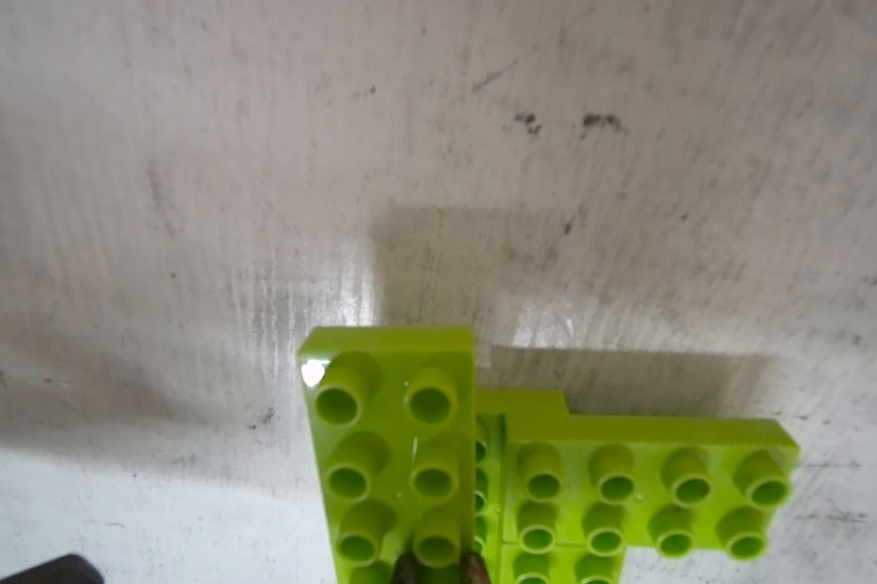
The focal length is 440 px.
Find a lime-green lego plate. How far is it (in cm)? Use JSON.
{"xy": [387, 380], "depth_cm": 8.3}
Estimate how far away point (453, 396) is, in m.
0.080
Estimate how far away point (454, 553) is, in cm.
9.1
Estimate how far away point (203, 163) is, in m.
0.097
